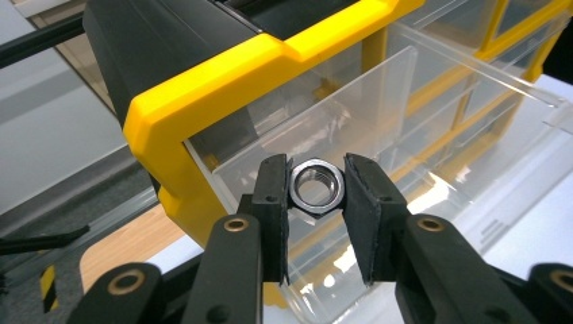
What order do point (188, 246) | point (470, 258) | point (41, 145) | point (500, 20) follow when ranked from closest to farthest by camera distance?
point (470, 258) < point (500, 20) < point (188, 246) < point (41, 145)

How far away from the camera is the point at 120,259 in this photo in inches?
17.81

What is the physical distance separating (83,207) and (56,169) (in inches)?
8.13

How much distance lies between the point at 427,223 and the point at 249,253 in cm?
4.4

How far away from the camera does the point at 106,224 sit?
127.8 centimetres

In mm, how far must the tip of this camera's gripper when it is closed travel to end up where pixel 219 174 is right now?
37

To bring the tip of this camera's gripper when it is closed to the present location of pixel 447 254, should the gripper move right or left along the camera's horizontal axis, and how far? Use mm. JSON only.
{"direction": "right", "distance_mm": 23}

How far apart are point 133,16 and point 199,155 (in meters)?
0.102

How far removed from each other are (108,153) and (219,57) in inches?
60.48

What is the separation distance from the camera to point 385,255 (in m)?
0.078

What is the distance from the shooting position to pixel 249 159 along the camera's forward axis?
12.2cm

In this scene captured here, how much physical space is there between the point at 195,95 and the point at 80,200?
159.8 cm

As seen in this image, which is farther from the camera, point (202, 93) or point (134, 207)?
point (134, 207)

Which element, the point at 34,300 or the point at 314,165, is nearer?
the point at 314,165

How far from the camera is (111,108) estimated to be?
4.214ft

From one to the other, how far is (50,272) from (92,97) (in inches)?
29.27

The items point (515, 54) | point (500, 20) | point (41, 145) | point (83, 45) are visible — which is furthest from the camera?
point (41, 145)

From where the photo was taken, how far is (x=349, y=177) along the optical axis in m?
0.094

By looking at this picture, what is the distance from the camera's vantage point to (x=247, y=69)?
115mm

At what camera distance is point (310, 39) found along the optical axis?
5.14 inches

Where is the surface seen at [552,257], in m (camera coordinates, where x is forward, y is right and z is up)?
(0.331, 0.301, -0.108)

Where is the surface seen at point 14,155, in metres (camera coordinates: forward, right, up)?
(1.190, -1.117, 0.026)

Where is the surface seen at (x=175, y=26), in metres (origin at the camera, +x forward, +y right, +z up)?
(0.144, -0.055, 0.067)

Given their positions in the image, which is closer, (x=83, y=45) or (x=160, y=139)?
(x=160, y=139)

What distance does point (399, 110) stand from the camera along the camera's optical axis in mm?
172

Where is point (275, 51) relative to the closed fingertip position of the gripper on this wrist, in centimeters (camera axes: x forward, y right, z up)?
(0.5, -1.5, 5.2)

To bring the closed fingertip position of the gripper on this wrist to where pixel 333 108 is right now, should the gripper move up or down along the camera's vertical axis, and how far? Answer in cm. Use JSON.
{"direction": "up", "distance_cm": 3.2}
